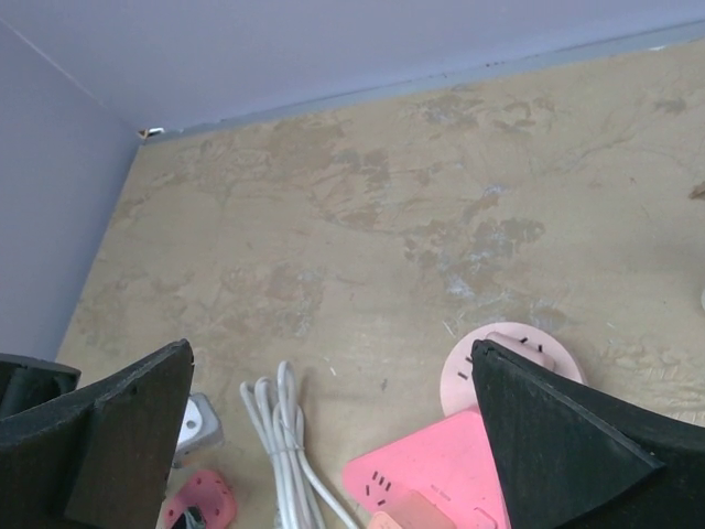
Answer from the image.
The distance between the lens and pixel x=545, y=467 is 10 centimetres.
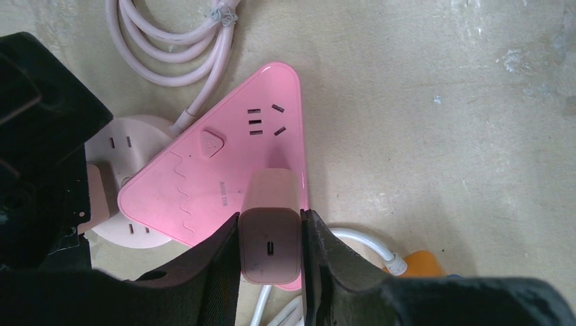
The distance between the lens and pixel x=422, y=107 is 19 centimetres.
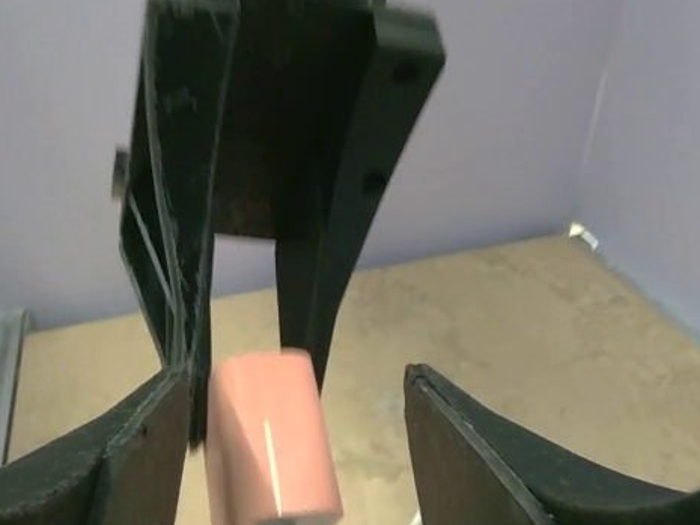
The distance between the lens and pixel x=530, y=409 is 65 centimetres.
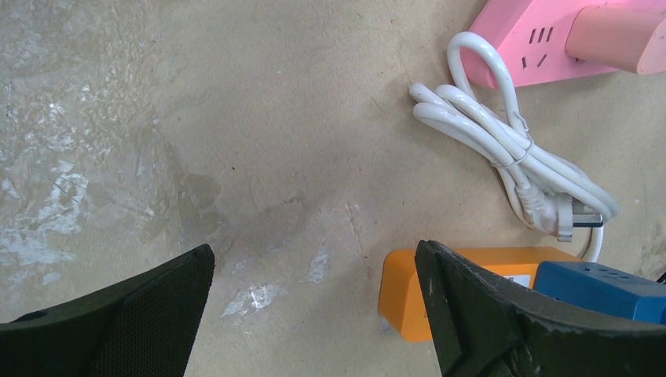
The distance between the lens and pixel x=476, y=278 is 10 centimetres.
